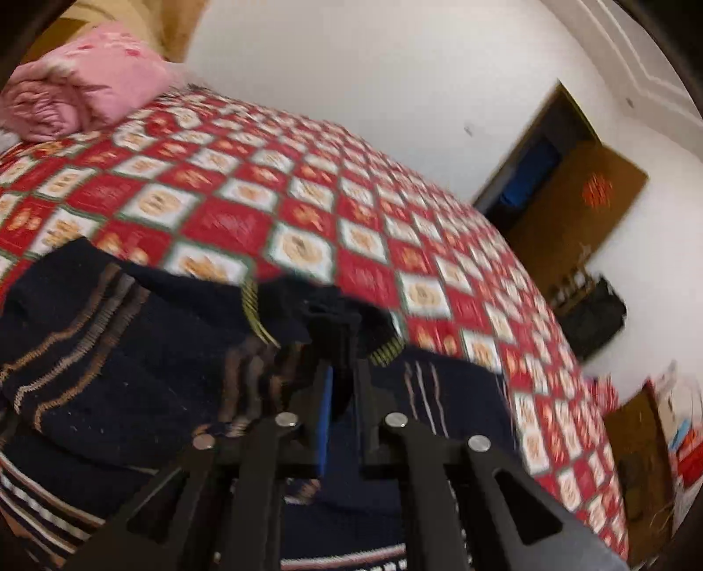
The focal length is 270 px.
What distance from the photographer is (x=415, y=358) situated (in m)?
0.274

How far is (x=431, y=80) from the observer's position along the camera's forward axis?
1349mm

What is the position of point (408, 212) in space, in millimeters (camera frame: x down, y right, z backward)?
(-215, 161, -626)

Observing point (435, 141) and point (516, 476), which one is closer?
point (516, 476)

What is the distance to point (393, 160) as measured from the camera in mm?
1063

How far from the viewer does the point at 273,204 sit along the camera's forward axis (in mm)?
363

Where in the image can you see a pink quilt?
(83, 92)

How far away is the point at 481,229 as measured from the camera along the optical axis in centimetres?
90.7

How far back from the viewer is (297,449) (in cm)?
6.9

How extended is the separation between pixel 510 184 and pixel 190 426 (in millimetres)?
4677

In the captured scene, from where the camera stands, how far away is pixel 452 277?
0.471 meters

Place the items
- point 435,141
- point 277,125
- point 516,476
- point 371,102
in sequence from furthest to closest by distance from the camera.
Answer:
point 435,141 → point 371,102 → point 277,125 → point 516,476

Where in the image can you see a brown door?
[576, 211]

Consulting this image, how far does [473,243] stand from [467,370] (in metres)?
0.562

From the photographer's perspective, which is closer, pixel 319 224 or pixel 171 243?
pixel 171 243

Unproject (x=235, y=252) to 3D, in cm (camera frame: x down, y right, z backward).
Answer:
(-4.9, -11.4, -26.5)

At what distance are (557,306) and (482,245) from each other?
1.726 metres

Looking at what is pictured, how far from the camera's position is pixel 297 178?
47.0cm

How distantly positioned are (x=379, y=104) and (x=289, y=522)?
6.715 ft
